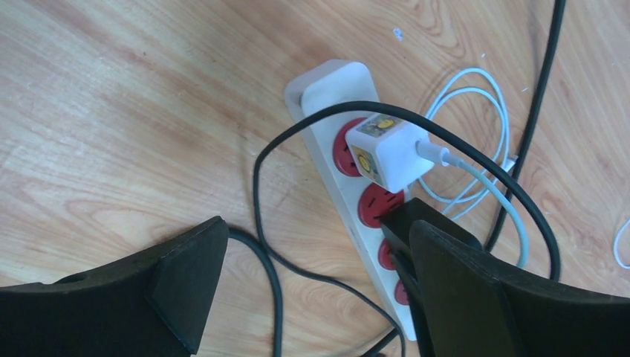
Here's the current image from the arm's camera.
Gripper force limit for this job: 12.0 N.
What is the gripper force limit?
12.0 N
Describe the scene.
A white power strip with red sockets lies on a light wood-grain surface, with a white charger and a black plug on it. Black cables and a thin light-blue or white cable loop around it. Two dark gripper fingers reach in from the bottom of the view.
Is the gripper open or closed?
The gripper is open, with a wide gap between its fingers.
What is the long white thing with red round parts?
It is a power strip with red sockets.
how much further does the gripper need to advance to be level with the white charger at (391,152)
3.3 centimeters
